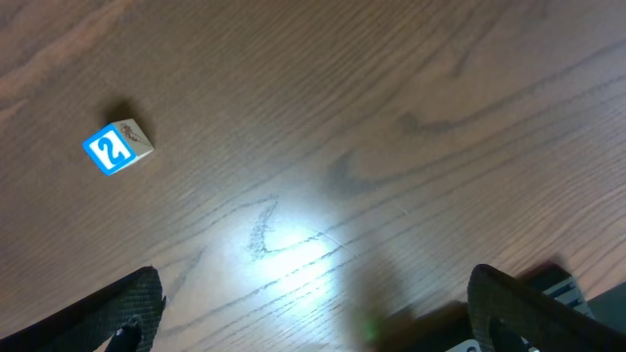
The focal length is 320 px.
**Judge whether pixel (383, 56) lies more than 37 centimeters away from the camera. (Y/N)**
N

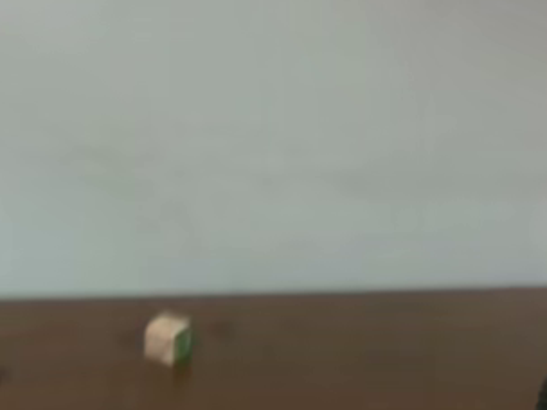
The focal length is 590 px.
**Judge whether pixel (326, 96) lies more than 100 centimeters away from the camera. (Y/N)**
N

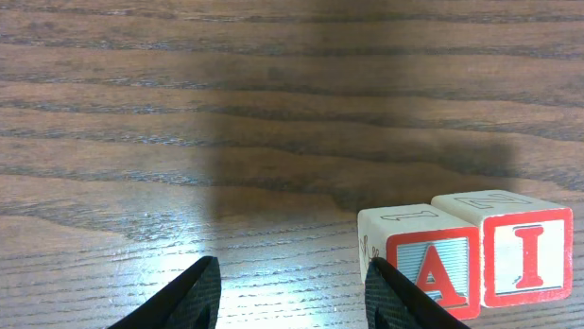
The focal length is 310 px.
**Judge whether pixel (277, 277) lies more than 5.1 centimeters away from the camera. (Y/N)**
Y

